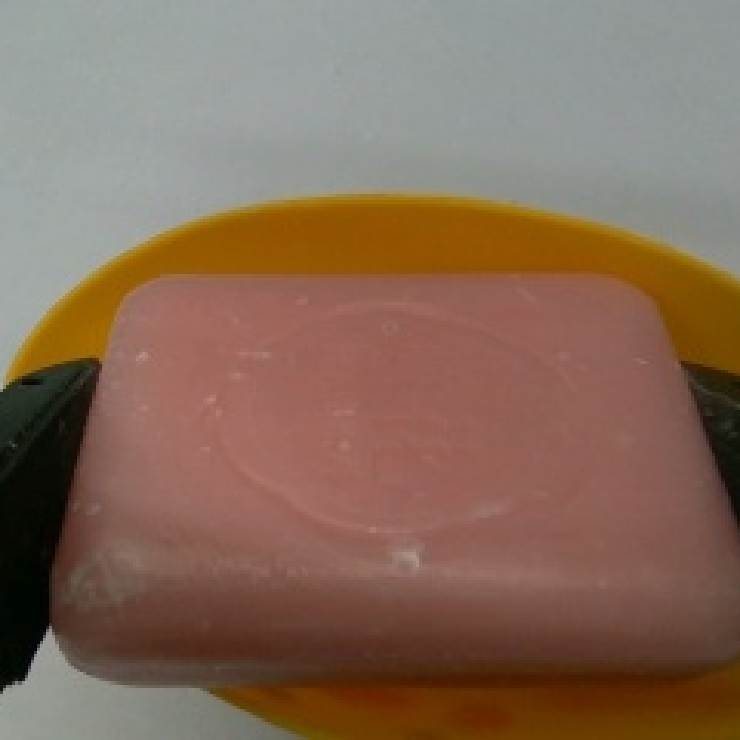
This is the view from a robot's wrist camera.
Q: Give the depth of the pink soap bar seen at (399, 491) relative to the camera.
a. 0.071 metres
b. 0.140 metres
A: a. 0.071 metres
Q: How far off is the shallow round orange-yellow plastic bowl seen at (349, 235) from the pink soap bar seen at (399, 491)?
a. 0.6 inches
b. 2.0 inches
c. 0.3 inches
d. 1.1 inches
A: b. 2.0 inches
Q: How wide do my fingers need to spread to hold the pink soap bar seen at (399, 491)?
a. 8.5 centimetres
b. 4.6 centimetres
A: b. 4.6 centimetres
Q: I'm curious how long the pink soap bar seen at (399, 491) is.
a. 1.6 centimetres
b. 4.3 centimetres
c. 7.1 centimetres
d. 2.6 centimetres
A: c. 7.1 centimetres
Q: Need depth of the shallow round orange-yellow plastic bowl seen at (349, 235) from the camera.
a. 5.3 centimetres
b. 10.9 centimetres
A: b. 10.9 centimetres
